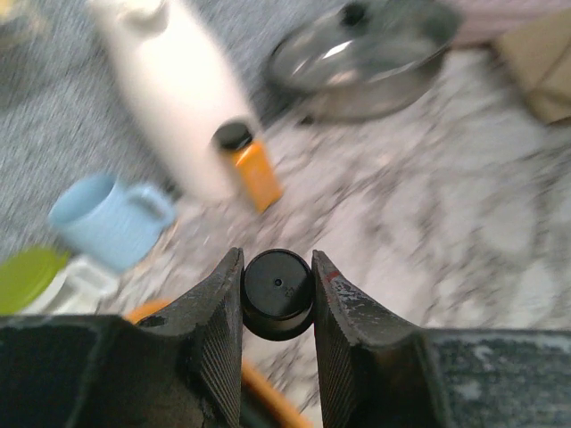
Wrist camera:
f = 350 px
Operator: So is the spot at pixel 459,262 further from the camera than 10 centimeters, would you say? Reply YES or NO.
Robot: YES
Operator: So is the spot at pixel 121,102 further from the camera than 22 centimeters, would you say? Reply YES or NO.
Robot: YES
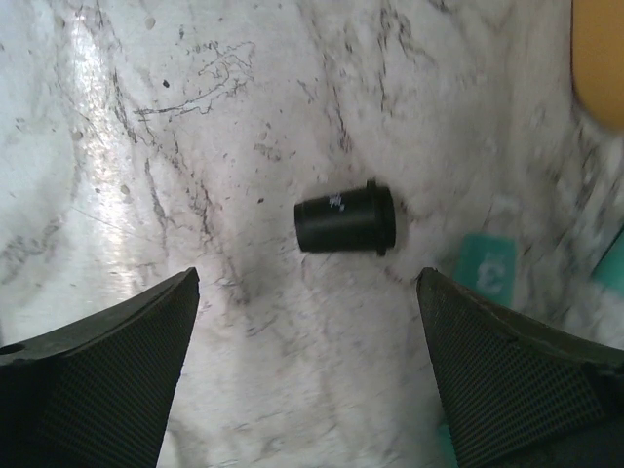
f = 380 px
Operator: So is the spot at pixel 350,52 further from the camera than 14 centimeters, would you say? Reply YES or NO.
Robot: YES
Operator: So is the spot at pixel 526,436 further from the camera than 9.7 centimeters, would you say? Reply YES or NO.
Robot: NO
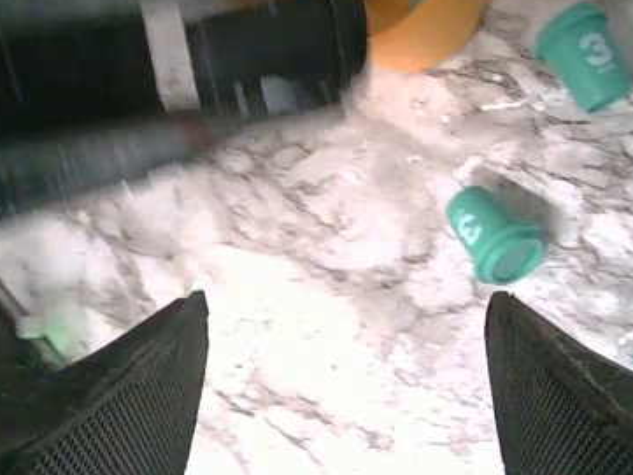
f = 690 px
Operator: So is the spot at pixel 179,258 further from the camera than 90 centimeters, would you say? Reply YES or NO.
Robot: NO
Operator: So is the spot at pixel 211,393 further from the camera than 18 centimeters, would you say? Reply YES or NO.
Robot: YES
